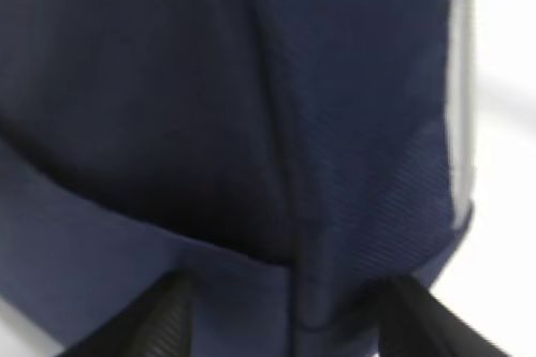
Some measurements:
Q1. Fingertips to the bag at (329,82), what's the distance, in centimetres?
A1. I'd put it at 6 centimetres.

